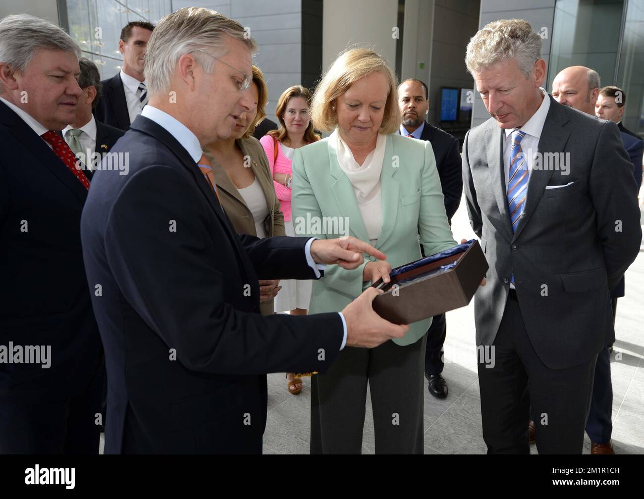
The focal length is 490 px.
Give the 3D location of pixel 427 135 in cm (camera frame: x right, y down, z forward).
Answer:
(80, -86, 369)

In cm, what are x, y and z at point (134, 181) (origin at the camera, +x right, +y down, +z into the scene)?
(-41, -15, 105)

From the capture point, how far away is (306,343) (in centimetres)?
120

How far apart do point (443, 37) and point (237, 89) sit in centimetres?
1810

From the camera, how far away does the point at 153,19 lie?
35.3 ft

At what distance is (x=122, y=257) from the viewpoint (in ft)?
3.47

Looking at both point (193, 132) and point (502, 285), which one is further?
point (502, 285)

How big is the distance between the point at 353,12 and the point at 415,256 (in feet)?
41.6

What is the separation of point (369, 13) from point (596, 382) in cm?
1270

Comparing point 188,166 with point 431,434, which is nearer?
point 188,166

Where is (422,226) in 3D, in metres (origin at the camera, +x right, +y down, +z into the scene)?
(0.43, -0.10, 2.09)

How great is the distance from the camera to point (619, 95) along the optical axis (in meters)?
4.21

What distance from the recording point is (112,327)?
120cm

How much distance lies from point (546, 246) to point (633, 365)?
8.47 feet

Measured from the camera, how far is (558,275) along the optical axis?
190 cm

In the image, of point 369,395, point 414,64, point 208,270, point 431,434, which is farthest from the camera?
point 414,64

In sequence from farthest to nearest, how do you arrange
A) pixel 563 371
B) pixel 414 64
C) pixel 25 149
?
pixel 414 64 > pixel 563 371 > pixel 25 149

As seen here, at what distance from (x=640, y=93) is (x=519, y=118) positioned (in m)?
10.6

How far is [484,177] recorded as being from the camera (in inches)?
82.5

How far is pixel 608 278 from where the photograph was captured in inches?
80.3

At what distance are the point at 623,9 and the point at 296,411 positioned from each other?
35.7 feet

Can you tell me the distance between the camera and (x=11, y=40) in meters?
1.67

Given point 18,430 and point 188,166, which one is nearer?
point 188,166
